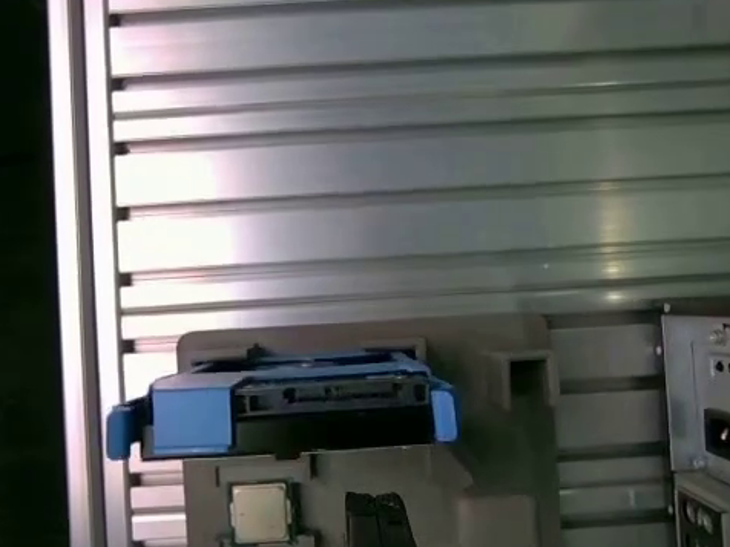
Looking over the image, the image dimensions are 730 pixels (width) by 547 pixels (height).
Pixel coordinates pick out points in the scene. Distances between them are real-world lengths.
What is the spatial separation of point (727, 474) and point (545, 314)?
12.5 centimetres

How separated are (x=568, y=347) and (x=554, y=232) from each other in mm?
69

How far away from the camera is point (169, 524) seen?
350mm

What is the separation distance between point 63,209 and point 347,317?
18.2cm

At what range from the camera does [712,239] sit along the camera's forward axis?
37.3 centimetres

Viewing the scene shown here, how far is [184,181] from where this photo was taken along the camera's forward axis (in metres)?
0.36

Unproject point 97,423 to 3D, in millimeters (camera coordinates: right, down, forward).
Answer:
(-160, 90, 355)

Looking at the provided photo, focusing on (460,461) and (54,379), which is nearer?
(460,461)

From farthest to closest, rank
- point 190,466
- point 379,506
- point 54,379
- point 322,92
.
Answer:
point 54,379 > point 322,92 > point 190,466 > point 379,506

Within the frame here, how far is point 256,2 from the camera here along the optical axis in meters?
0.37

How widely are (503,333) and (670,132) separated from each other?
0.16 m

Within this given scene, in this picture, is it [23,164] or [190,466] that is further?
[23,164]

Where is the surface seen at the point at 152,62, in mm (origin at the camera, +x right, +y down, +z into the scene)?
(-129, -129, 363)

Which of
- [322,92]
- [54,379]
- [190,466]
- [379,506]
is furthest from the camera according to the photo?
[54,379]

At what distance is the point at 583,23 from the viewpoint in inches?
14.74

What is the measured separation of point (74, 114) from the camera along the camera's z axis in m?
0.36

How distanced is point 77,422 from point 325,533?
16.0 cm

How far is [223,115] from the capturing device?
1.192 feet

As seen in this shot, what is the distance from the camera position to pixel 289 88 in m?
0.37

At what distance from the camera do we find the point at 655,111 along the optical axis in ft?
1.23

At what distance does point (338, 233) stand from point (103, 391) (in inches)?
6.62

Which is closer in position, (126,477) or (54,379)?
(126,477)

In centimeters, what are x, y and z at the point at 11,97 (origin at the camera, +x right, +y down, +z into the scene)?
(-70.0, -35.0, 116.7)
